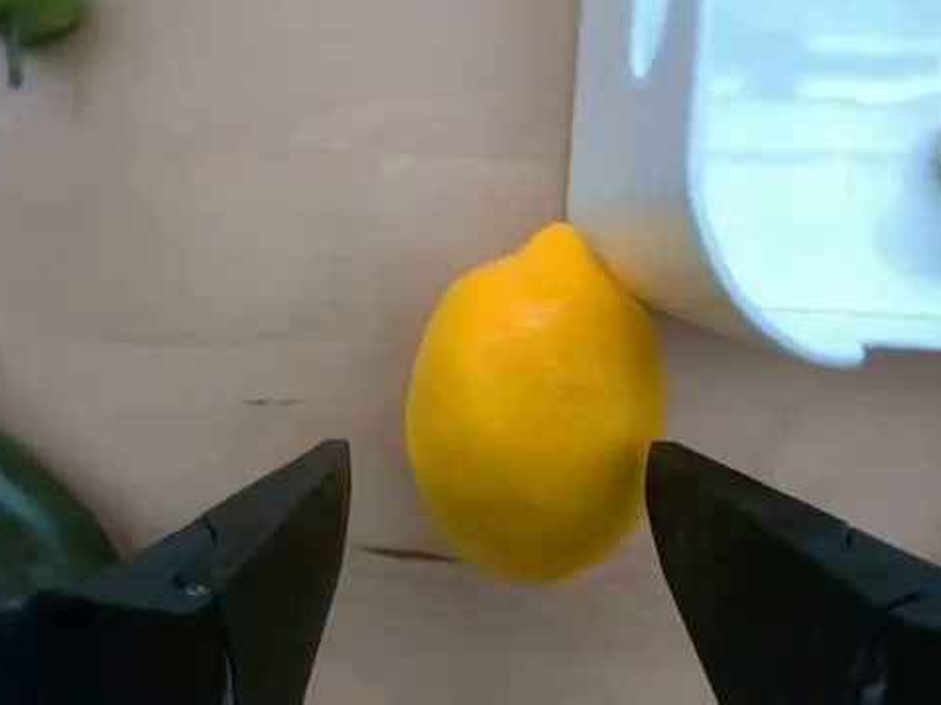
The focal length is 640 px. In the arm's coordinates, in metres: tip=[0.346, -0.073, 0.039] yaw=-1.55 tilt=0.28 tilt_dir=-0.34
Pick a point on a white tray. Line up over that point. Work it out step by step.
White tray: at (650, 213)
Spot straight below the gripper: (472, 457)
Offset right in the image ≈ 0.030 m
Offset up in the image ≈ 0.043 m
Image right, in the arm's axes = (cos(yaw), sin(yaw)) = (cos(-1.55), sin(-1.55)) = (0.021, -1.000)
Image up, in the arm's axes = (-sin(yaw), cos(yaw)) = (1.000, 0.021)
Move = offset right × image right + offset up × image up = 0.030 × (0.021, -1.000) + 0.043 × (1.000, 0.021) = (0.044, -0.029) m
Target = tip + move = (0.346, -0.073) + (0.044, -0.029) = (0.390, -0.102) m
Length of the move = √(0.044² + (-0.029)²) = 0.053 m
Lined up before the move (within 0.02 m)? 0.053 ≥ 0.02, so no
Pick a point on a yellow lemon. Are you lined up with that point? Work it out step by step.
Yellow lemon: at (534, 398)
Spot straight below the gripper: (472, 457)
Offset right in the image ≈ 0.011 m
Offset up in the image ≈ 0.011 m
Image right, in the arm's axes = (cos(yaw), sin(yaw)) = (cos(-1.55), sin(-1.55)) = (0.021, -1.000)
Image up, in the arm's axes = (-sin(yaw), cos(yaw)) = (1.000, 0.021)
Move = offset right × image right + offset up × image up = 0.011 × (0.021, -1.000) + 0.011 × (1.000, 0.021) = (0.011, -0.011) m
Target = tip + move = (0.346, -0.073) + (0.011, -0.011) = (0.357, -0.084) m
Length of the move = √(0.011² + (-0.011)²) = 0.016 m
Lined up (within 0.02 m)? 0.016 < 0.02, so yes
